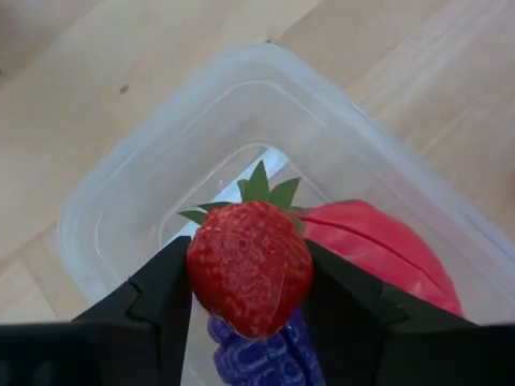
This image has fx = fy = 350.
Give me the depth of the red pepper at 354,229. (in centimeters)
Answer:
12.6 centimeters
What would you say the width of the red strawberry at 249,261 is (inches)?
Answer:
1.2 inches
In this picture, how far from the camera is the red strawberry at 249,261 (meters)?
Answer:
0.078 meters
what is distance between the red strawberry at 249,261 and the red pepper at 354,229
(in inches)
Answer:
2.5 inches
